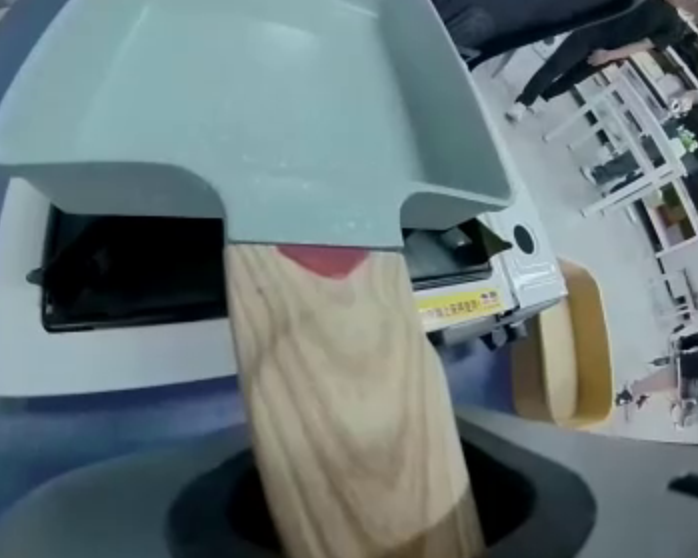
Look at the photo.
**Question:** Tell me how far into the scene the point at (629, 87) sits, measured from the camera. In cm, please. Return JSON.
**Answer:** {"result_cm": 133.1}

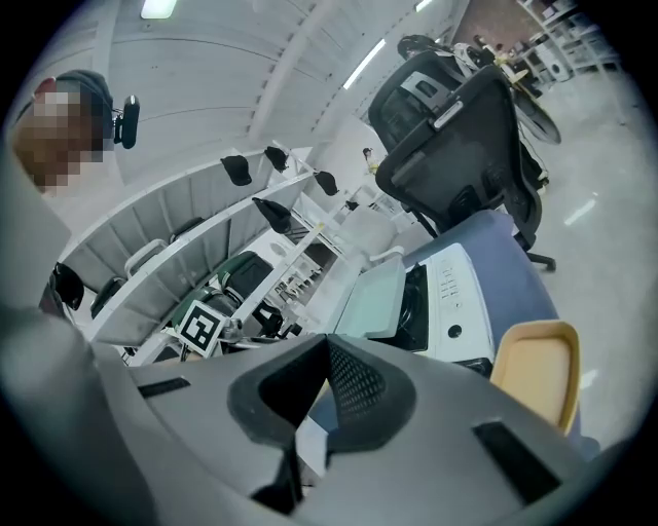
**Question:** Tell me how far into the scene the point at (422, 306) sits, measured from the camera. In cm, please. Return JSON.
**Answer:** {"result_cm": 27.7}

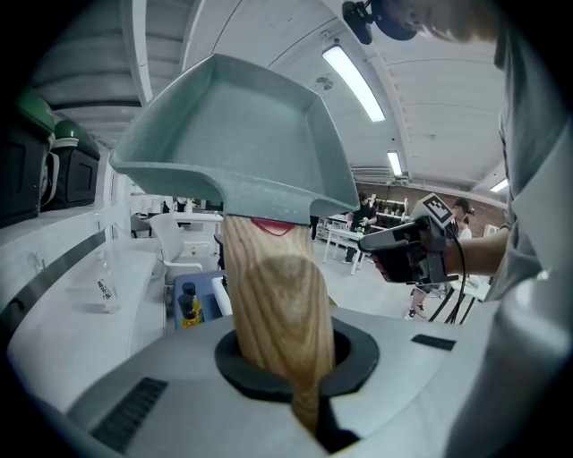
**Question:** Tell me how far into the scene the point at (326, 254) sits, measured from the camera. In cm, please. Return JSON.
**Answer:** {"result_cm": 289.5}

